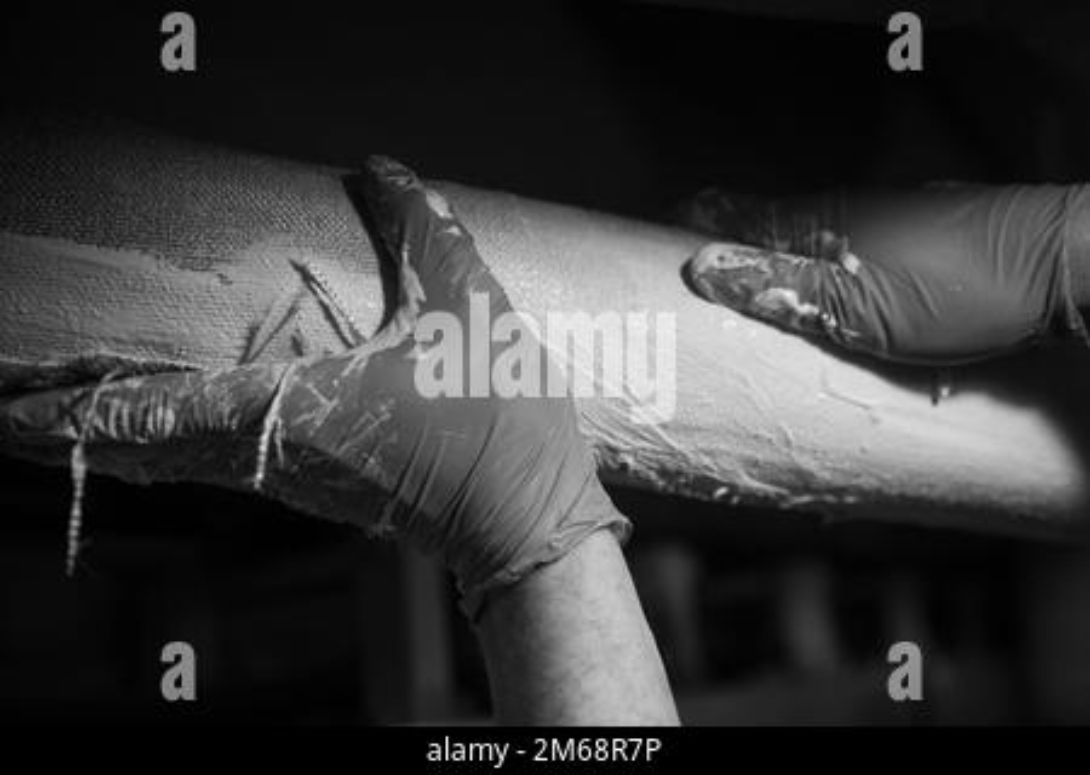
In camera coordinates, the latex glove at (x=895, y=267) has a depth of 25.2 inches.
